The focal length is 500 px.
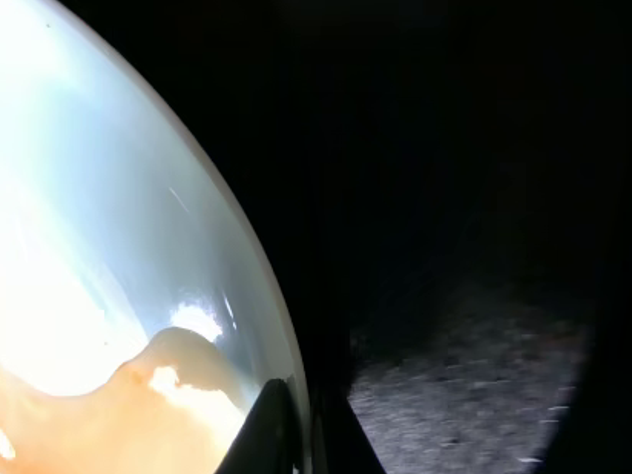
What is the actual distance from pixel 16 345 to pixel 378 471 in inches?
3.38

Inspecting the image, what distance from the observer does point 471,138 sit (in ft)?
0.29

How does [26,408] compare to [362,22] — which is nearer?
[362,22]

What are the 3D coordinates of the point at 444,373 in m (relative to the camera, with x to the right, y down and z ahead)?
(0.025, 0.027, 0.100)

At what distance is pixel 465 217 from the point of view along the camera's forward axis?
9.2cm

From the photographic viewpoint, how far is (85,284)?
10.0 centimetres

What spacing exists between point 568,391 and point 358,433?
5.2 cm

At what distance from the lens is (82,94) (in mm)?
88

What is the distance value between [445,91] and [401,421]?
0.215ft

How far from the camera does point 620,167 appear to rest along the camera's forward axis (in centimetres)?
8.8

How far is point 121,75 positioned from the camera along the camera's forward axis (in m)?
0.09

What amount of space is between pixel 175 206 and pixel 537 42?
0.07m

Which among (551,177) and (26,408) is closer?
(551,177)

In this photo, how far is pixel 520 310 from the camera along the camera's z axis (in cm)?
9.5

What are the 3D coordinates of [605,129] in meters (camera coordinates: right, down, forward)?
(0.049, -0.018, 0.086)

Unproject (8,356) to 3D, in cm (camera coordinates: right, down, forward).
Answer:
(-6.8, 2.7, 10.7)

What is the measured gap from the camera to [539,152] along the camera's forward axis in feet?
0.29

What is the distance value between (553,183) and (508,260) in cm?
1.6

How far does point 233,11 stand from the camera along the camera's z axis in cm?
8.5
